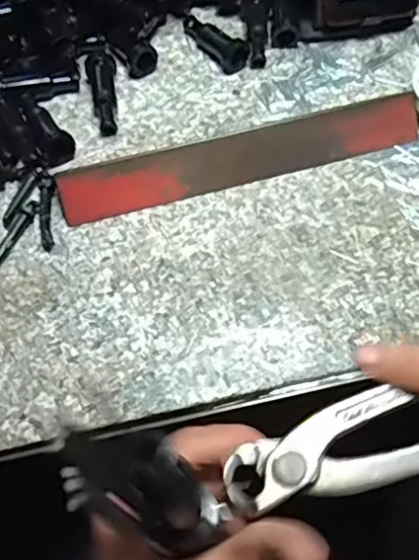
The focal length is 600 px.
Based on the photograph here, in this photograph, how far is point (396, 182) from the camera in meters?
0.431

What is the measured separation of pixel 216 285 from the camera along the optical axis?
1.262ft

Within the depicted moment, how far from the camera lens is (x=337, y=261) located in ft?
1.295

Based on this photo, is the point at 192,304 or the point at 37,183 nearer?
the point at 192,304

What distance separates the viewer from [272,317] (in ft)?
1.221

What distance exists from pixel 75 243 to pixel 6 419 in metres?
0.125

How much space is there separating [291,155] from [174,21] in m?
0.185

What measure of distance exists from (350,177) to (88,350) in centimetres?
22.2

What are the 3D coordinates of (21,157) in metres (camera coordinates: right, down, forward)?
(-0.137, -0.088, 0.438)

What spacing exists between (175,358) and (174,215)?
107 mm

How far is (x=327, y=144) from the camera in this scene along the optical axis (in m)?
0.438

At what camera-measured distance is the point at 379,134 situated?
17.66 inches

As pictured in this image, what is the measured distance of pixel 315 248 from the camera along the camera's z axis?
40.0 centimetres

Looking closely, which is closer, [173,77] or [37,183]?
[37,183]

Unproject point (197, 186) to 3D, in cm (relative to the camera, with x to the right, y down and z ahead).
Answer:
(-0.8, -6.5, 42.1)

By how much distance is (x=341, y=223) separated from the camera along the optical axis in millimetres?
412

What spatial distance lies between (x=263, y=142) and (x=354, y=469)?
0.851 ft

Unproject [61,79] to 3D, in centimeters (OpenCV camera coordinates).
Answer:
(-11.4, -15.4, 46.9)

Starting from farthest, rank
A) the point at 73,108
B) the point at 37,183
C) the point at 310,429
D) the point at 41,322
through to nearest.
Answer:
the point at 73,108, the point at 37,183, the point at 41,322, the point at 310,429

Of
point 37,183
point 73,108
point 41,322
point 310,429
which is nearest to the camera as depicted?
point 310,429

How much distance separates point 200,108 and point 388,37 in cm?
17.9

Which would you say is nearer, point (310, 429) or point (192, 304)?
point (310, 429)

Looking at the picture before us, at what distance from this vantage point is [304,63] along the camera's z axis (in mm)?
497
